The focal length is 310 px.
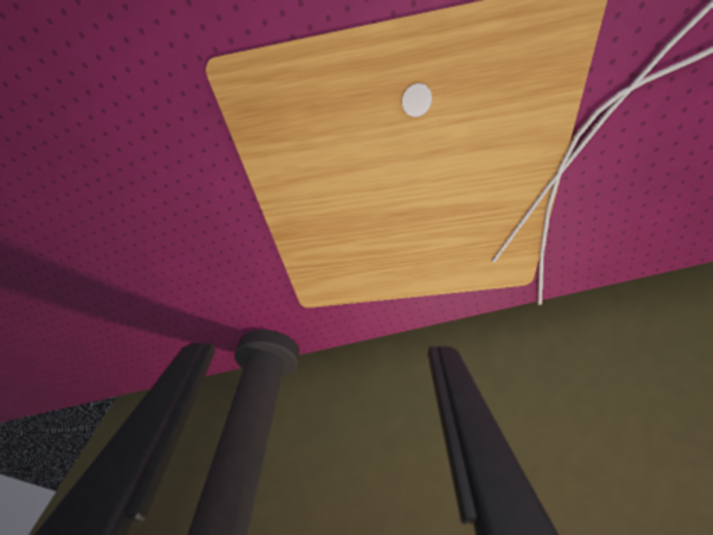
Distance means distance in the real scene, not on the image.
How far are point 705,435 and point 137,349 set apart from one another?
805mm

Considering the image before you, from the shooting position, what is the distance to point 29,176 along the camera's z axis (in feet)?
0.95

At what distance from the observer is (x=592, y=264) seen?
345mm

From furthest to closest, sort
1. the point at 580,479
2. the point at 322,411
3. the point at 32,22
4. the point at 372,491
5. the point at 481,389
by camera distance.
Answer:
1. the point at 322,411
2. the point at 481,389
3. the point at 372,491
4. the point at 580,479
5. the point at 32,22

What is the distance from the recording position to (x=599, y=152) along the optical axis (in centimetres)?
26.7

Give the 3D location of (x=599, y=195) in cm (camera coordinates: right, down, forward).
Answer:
(23.0, -6.8, 29.2)

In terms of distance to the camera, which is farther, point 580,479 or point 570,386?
point 570,386

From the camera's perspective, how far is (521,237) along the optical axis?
321mm

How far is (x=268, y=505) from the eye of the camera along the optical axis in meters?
0.55

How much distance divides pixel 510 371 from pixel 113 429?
3.355ft

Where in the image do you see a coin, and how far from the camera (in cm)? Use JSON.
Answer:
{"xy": [417, 99], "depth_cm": 23.9}

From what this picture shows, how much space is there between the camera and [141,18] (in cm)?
21.4

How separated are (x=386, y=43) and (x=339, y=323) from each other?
0.31m

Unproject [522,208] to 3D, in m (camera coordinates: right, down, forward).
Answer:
(0.161, -0.057, 0.299)

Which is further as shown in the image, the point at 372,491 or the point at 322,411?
the point at 322,411

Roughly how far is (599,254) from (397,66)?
0.29 m

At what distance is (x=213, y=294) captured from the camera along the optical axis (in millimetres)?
388

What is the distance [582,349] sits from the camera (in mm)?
548
